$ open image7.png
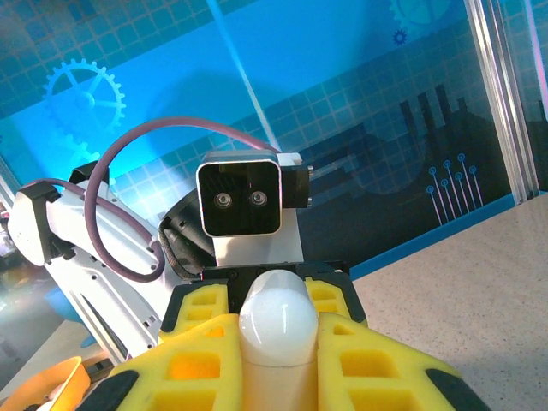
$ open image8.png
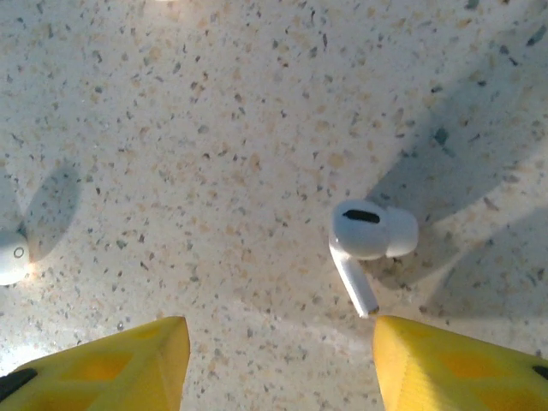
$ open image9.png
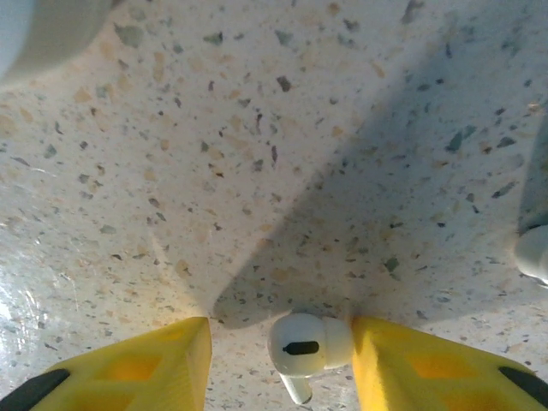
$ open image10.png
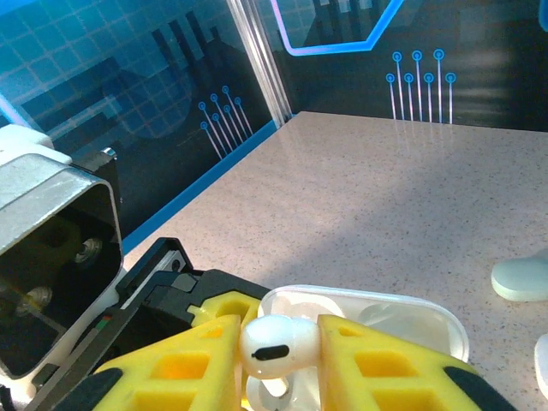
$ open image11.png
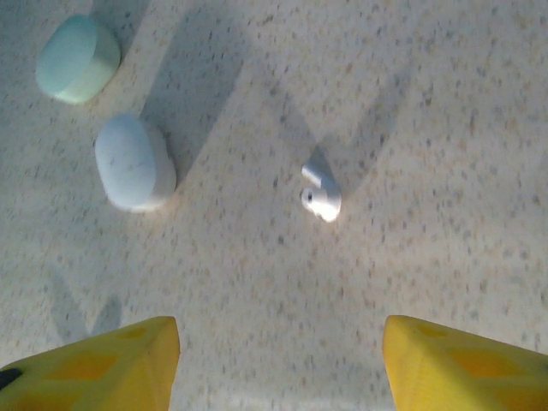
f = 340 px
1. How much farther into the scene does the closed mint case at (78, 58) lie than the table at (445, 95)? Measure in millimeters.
53
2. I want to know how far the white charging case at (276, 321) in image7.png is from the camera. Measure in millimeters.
77
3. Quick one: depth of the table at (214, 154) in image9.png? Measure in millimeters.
67
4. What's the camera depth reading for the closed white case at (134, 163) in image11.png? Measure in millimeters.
190
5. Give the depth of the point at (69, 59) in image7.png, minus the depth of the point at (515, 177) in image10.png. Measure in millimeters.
184
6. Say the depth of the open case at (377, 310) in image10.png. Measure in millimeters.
96
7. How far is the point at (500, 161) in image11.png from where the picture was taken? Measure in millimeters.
151
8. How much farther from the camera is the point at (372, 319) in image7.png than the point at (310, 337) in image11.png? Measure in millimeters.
408
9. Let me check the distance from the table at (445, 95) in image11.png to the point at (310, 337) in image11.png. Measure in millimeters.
139
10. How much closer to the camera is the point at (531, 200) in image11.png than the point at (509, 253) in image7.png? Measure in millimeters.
450
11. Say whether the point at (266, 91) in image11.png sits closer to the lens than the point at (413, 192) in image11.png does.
No
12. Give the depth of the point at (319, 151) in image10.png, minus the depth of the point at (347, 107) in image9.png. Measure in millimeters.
621
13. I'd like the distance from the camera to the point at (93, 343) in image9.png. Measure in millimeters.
101
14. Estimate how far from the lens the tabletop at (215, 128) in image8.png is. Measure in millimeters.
103
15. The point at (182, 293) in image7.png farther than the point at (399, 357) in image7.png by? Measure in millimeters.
86
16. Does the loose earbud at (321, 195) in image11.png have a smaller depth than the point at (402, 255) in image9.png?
No
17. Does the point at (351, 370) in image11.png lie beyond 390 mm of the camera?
No
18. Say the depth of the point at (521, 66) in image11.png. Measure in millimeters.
150
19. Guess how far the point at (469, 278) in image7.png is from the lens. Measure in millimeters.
579
